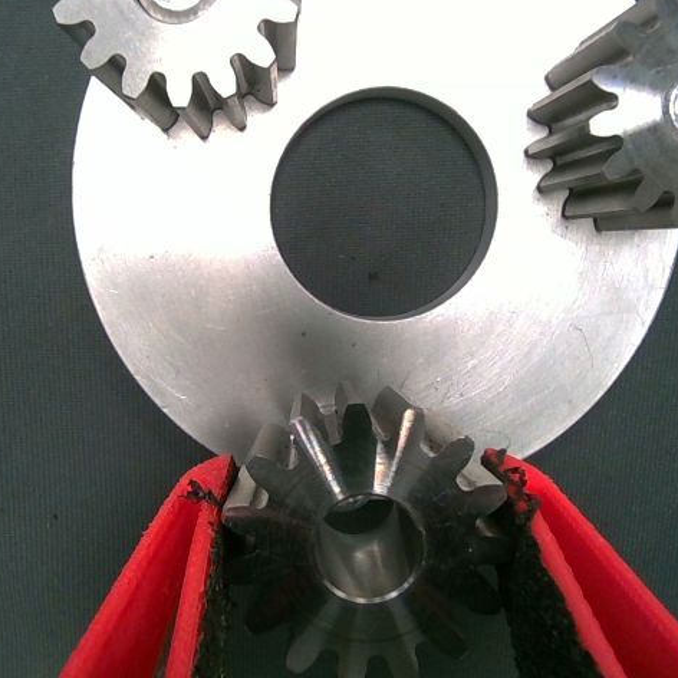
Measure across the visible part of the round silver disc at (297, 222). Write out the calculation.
True span ≈ 10.6 cm
Edge pixels: (76, 223), (563, 221)
Span in the image = √((563 - 76)² + (223 - 221)²) = 487 px
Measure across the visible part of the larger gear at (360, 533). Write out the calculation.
True span ≈ 3.6 cm
Edge pixels: (239, 533), (494, 533)
Span in the image = 494 - 239 = 255 px
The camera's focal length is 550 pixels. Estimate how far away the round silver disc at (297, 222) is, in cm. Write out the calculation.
Distance = focal length × true span / span in the image = 550 × 10.6 / 487 = 12.0 cm
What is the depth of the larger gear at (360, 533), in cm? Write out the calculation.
Distance = focal length × true span / span in the image = 550 × 3.6 / 255 = 7.8 cm
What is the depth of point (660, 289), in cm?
12.4
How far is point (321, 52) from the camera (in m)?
0.11
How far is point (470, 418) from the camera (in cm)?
12.7
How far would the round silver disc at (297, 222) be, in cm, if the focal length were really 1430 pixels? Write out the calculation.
Distance = focal length × true span / span in the image = 1430 × 10.6 / 487 = 31.1 cm
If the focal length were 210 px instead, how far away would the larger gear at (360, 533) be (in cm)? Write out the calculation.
Distance = focal length × true span / span in the image = 210 × 3.6 / 255 = 3.0 cm
